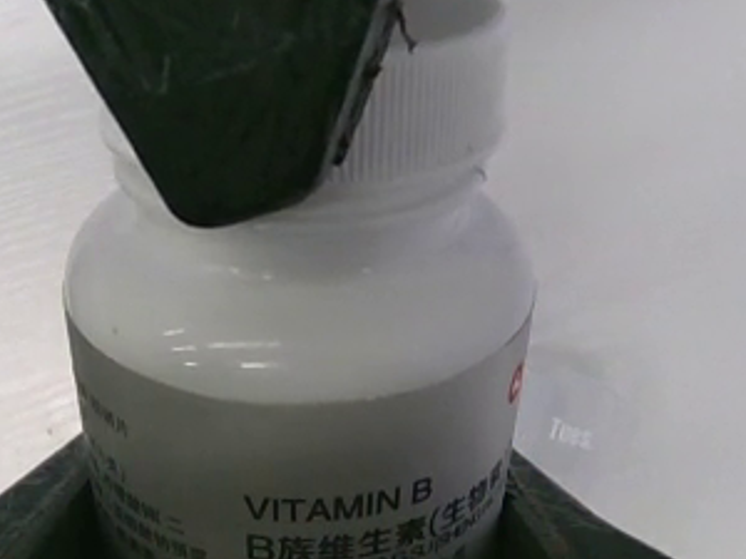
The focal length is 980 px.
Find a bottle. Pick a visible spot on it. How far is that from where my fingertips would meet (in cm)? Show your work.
Where the fingertips would meet: at (298, 457), depth ≈ 14.9 cm
Bottle: at (299, 378), depth ≈ 8.5 cm
Forward = object depth − fingertip depth = 8.5 − 14.9 = -6.4 cm
Right of the fingertips ≈ 0.1 cm
Down from the fingertips ≈ -1.5 cm
Distance = √(forward² + right² + down²) = √((-6.4)² + 0.1² + (-1.5)²) = 6.6 cm
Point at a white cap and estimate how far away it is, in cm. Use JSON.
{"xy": [431, 118], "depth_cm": 8.3}
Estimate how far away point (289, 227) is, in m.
0.084
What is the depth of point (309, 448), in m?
0.088
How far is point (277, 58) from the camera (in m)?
0.070
